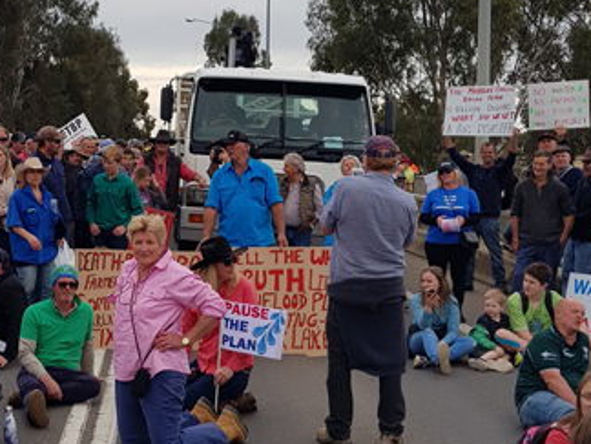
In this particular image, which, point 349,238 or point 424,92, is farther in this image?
point 424,92

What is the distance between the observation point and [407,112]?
140 feet

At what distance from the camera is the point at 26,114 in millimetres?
56690

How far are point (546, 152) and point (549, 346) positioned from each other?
5.75m

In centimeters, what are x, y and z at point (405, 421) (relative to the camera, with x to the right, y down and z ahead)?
(78, 141, 808)

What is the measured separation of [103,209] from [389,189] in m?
5.28

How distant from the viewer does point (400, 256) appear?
7279 millimetres

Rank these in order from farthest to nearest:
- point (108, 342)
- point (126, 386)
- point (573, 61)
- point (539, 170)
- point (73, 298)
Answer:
point (573, 61) → point (539, 170) → point (108, 342) → point (73, 298) → point (126, 386)

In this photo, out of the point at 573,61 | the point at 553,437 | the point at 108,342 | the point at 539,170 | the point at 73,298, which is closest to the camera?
the point at 553,437

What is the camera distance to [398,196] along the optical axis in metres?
7.15

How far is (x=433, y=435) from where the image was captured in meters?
7.67

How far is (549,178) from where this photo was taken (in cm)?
1268

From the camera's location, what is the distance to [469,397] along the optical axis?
8939 mm

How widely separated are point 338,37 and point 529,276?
34114 mm

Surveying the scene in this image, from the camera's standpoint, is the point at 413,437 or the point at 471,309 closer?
the point at 413,437

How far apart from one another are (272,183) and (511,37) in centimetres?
3187

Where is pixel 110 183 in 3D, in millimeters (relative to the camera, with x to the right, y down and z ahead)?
(-1943, -404, 11761)

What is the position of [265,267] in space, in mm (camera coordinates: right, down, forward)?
(-275, 416, 10302)

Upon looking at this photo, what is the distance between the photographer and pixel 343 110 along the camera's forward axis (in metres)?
15.5

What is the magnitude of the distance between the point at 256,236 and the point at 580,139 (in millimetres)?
34063

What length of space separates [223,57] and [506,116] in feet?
28.1

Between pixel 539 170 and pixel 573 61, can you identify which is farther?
pixel 573 61

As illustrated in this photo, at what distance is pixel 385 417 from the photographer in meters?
7.20
